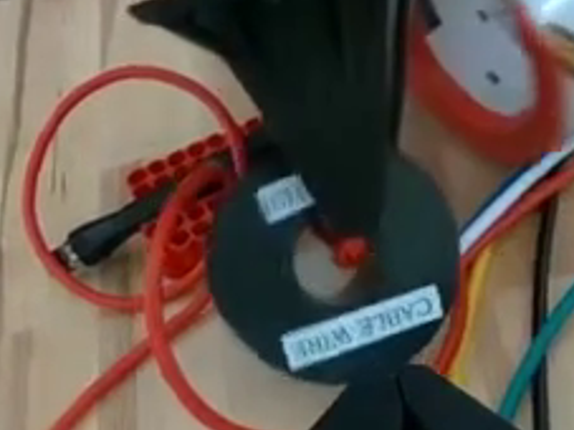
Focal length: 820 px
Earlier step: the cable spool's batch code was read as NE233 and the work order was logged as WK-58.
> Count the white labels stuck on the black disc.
Two
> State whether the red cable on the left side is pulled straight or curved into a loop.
The red cable on the left is curved into a loop.
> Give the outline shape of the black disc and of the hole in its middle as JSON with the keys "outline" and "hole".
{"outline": "round", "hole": "round"}
> In this picture, how far from the camera is the spot at (107, 236) (millimetres)?
293 mm
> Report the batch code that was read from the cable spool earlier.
The batch code read from the cable spool was NE233.
> From the camera, how far is the spot at (332, 312) (millimetres)?
222 mm
